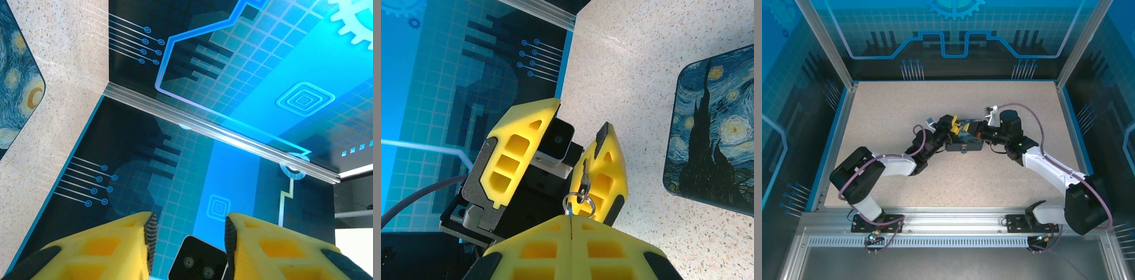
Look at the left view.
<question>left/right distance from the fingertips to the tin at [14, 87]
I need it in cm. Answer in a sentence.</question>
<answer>Measured left/right from the fingertips, the tin at [14, 87] sits 12.7 cm to the left.</answer>
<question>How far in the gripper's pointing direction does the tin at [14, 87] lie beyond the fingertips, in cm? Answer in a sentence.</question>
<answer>The remaining forward travel before the fingers are even with the tin at [14, 87] is 9.2 cm.</answer>
